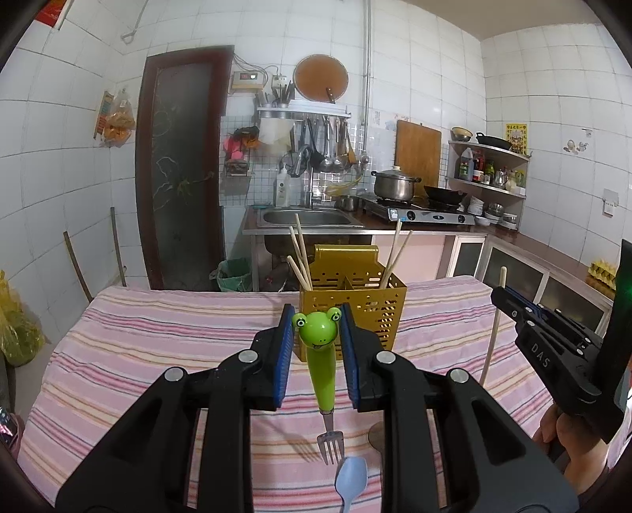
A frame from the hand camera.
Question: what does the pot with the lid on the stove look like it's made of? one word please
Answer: metal

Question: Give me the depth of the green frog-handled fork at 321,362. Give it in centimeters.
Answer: 11.0 cm

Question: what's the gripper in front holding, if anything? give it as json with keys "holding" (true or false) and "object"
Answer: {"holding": true, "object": "fork with a green frog handle"}

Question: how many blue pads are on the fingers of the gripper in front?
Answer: two blue pads

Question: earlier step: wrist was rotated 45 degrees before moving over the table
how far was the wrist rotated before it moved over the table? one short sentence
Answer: the wrist was rotated 45 degrees.

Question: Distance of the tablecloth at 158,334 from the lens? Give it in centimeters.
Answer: 35.4 cm

